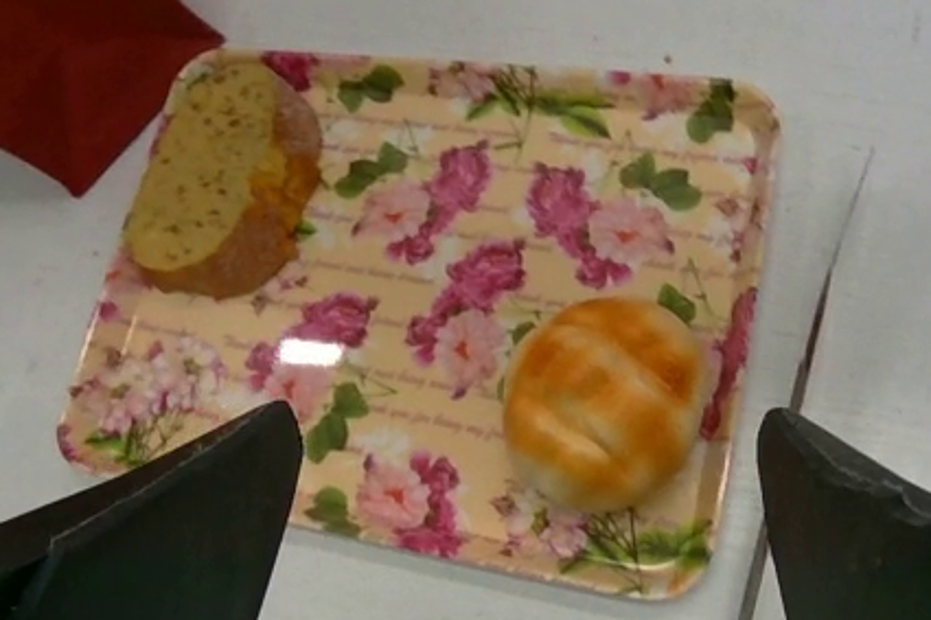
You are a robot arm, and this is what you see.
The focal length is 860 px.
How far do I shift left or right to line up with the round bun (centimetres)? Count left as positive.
-2.2
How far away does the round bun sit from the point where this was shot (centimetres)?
29.9
